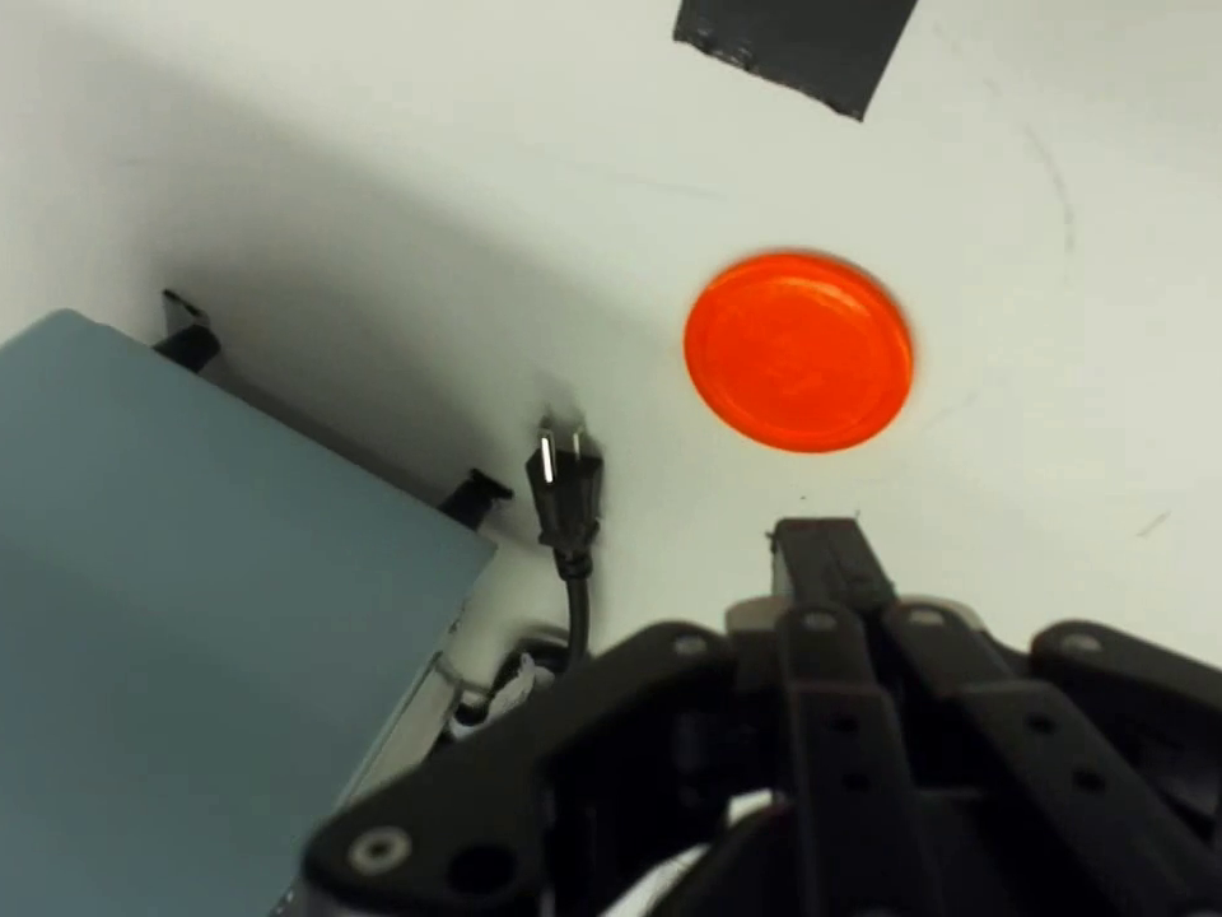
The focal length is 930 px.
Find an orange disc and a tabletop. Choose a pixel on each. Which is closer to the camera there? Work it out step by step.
Orange disc: at (800, 353), depth ≈ 27.2 cm
Tabletop: at (1172, 368), depth ≈ 24.0 cm
Depths: 24.0 < 27.2
Answer: tabletop
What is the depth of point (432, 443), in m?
0.352
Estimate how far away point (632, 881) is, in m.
0.114
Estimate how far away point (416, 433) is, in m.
0.351
